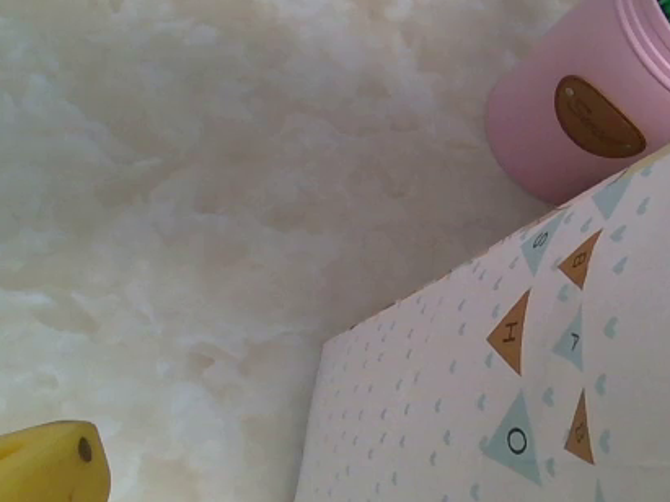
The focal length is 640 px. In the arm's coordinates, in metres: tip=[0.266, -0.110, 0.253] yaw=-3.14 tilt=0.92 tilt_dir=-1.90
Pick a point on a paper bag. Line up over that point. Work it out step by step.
Paper bag: at (498, 447)
Going straight down, the gripper lands at: (212, 476)
Offset right in the picture ≈ 0.031 m
Offset up in the picture ≈ 0.004 m
Picture right, in the arm's axes = (cos(yaw), sin(yaw)) = (cos(-3.14), sin(-3.14)) = (-1.000, -0.002)
Picture up, in the arm's axes = (-sin(yaw), cos(yaw)) = (0.002, -1.000)
Move = offset right × picture right + offset up × picture up = 0.031 × (-1.000, -0.002) + 0.004 × (0.002, -1.000) = (-0.031, -0.004) m
New position = tip + move = (0.266, -0.110) + (-0.031, -0.004) = (0.235, -0.114) m
Length of the move = √((-0.031)² + (-0.004)²) = 0.031 m
Lined up before moving (within 0.02 m)? 0.031 ≥ 0.02, so no
